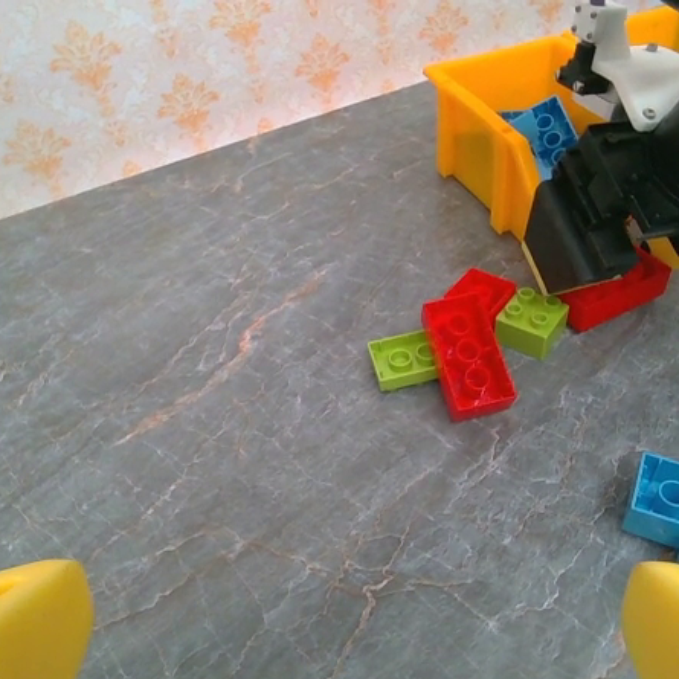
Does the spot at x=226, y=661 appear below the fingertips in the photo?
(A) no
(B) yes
(B)
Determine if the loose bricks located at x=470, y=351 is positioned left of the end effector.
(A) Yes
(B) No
(B)
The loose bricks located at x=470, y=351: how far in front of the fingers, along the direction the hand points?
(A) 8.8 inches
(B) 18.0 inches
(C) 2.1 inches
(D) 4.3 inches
(A)
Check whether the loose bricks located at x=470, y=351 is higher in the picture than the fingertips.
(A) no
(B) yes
(B)
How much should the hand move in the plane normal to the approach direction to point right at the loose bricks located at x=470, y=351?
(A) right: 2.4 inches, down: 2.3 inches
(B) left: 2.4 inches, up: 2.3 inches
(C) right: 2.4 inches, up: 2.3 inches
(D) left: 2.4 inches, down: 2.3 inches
(A)
